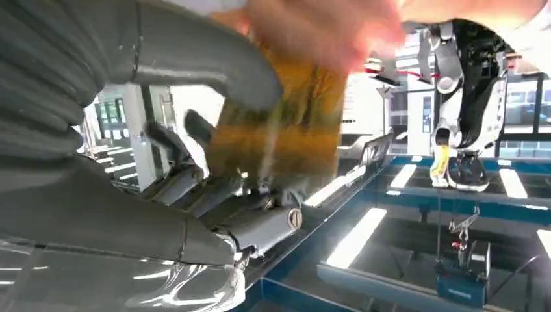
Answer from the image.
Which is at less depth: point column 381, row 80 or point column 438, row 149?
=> point column 438, row 149
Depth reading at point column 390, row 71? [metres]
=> 3.14
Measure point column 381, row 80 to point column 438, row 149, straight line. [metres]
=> 1.52
